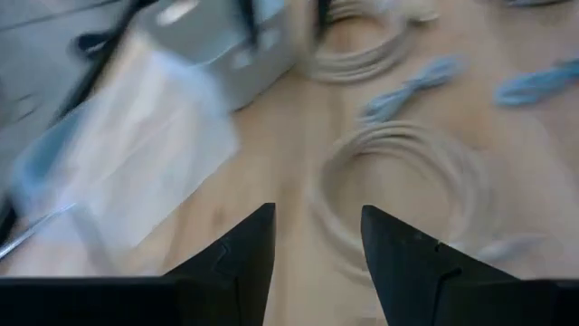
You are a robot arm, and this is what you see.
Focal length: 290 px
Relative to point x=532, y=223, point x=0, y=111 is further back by 202.6 cm.
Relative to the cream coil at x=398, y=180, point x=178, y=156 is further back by 8.2 cm.
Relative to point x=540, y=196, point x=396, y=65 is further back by 11.1 cm.
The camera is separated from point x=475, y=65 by 31.3 cm.
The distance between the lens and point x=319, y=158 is 30.1 cm.
